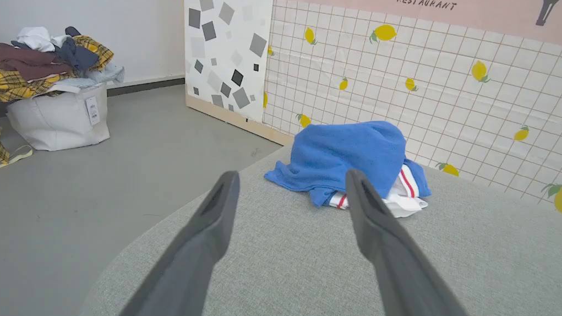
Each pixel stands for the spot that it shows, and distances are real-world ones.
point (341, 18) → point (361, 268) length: 920 mm
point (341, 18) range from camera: 948 mm
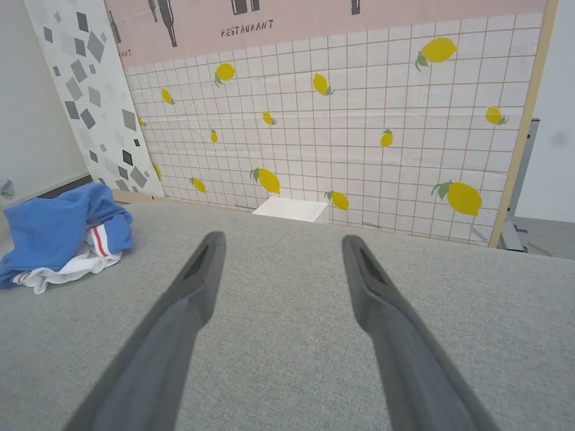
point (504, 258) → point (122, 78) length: 1281 mm
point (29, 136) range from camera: 1535 mm
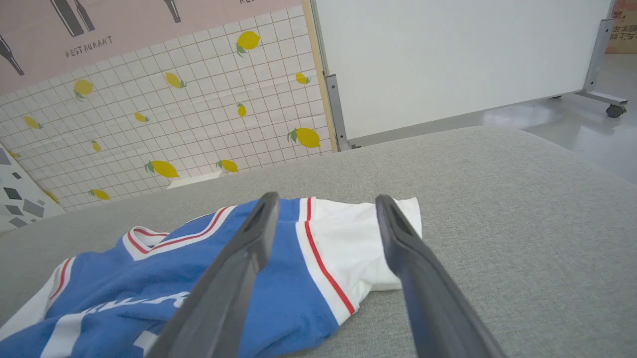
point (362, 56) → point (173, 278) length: 965 mm
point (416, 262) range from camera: 73 mm
